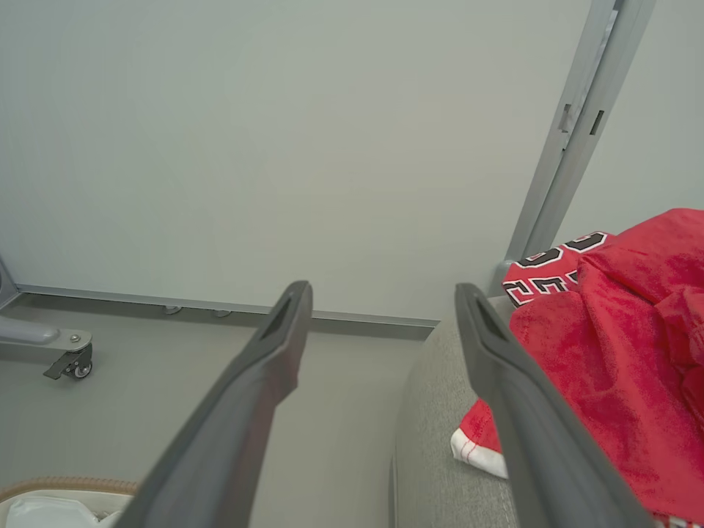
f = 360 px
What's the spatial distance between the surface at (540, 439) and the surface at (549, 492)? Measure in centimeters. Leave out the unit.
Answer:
0.9
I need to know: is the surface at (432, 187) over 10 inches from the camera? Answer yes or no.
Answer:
Yes
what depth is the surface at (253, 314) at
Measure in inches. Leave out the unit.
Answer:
32.2
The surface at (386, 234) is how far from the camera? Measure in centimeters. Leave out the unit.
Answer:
62.3
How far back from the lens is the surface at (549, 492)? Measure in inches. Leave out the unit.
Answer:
2.1
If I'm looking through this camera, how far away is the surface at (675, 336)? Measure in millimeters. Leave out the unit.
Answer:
212
